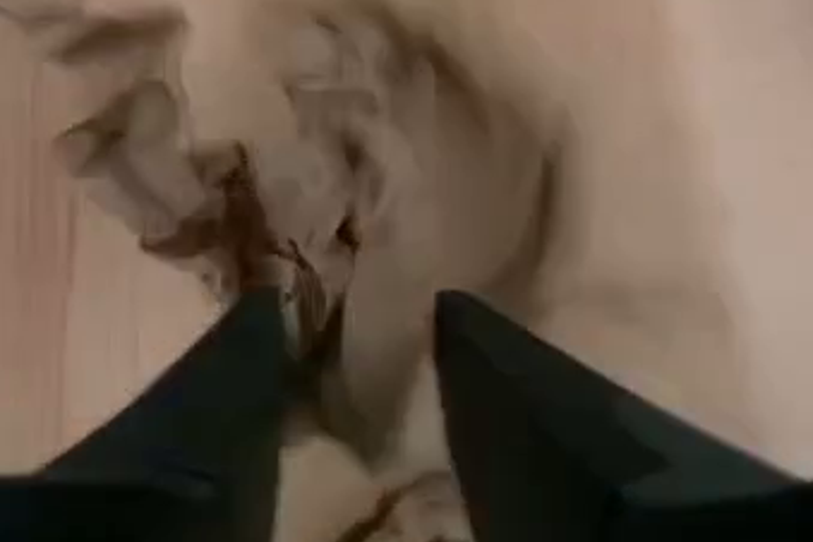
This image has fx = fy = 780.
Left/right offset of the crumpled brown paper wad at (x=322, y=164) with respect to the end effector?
left by 0.7cm
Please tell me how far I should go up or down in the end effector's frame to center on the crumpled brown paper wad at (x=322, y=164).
up by 1.7cm
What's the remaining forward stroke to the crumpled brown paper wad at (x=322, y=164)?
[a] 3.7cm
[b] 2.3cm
b
